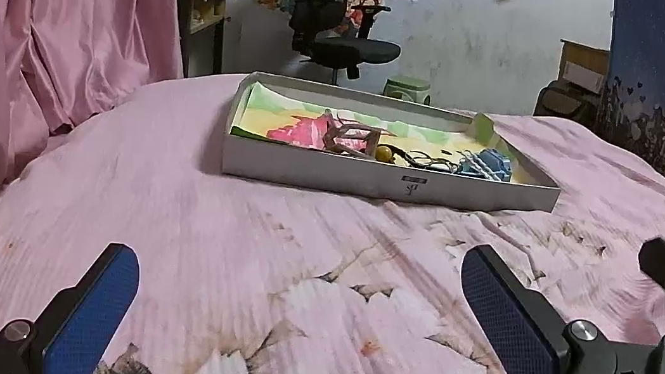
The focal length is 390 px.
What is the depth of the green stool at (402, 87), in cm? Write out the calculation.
Physical size ≈ 25.5 cm
Opposite edges: (386, 83), (428, 94)
Size in pixels = √((428 - 386)² + (94 - 83)²) = 43 px
Depth = focal length · physical size / size in pixels = 390 · 25.5 / 43 = 231.3 cm
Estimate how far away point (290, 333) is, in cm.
14.9
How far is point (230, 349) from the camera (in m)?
0.139
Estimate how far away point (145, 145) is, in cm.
34.2
